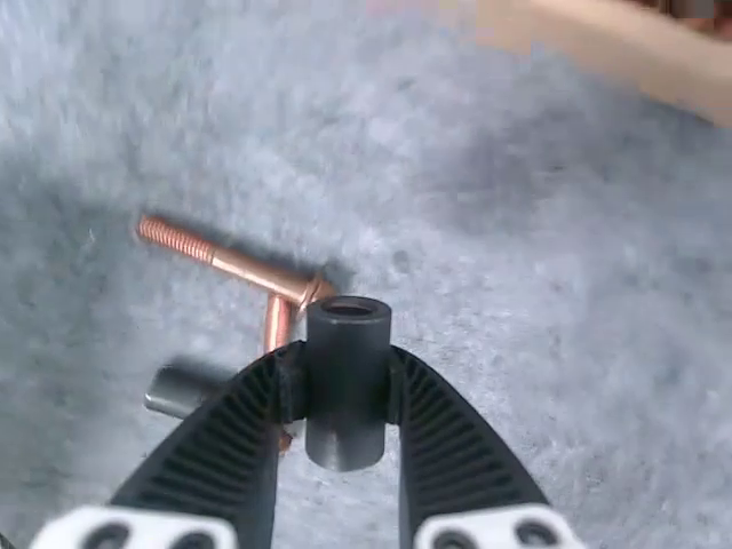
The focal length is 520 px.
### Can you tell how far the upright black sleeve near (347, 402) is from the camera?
118 millimetres

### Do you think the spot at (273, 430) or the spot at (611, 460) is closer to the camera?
the spot at (273, 430)

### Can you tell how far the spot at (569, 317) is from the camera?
207 millimetres

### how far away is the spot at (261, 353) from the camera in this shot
214 millimetres

